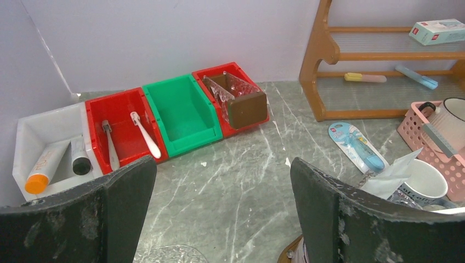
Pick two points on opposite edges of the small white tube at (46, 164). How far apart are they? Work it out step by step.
Real size ≈ 3.7 cm
Opposite edges: (38, 160), (55, 170)
Size in the image = √((55 - 38)² + (170 - 160)²) = 20 px
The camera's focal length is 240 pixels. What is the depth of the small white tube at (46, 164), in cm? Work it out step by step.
Depth = focal length × real size / size in the image = 240 × 3.7 / 20 = 44.4 cm
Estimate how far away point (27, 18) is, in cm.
50.7
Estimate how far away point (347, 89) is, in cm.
67.7
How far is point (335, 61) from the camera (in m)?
0.502
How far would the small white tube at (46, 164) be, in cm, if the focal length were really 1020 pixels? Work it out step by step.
Depth = focal length × real size / size in the image = 1020 × 3.7 / 20 = 188.7 cm
